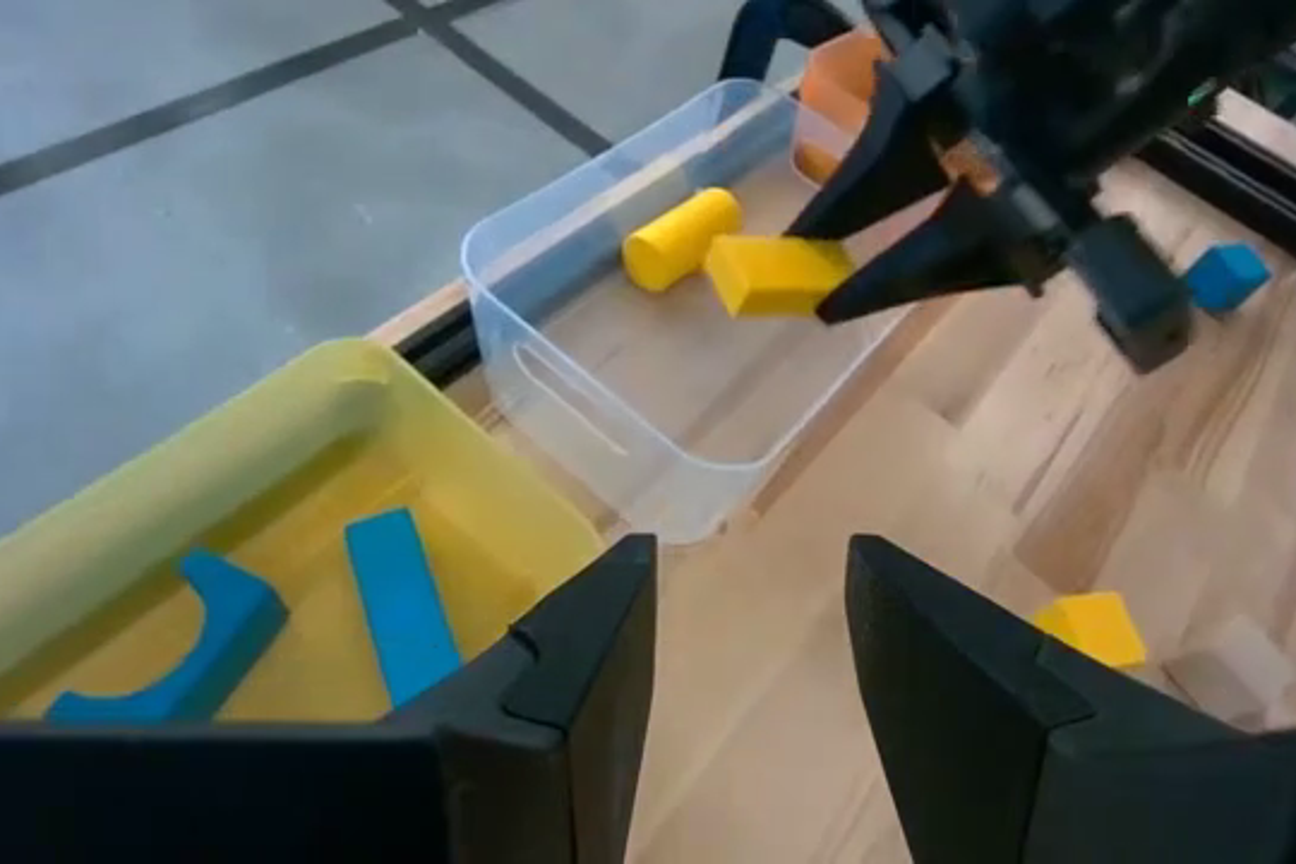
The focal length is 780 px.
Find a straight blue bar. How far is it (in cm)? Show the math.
Location: (402, 598)
Edges: (365, 616), (436, 594)
Size in pixels = sqrt((436 - 365)**2 + (616 - 594)**2) = 74 px
Physical size ~ 2.4 cm
Depth = focal length * physical size / size in pixels = 780 * 2.4 / 74 = 25.3 cm
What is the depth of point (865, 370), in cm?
39.9
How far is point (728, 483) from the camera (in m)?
0.28
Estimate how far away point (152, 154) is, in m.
1.51
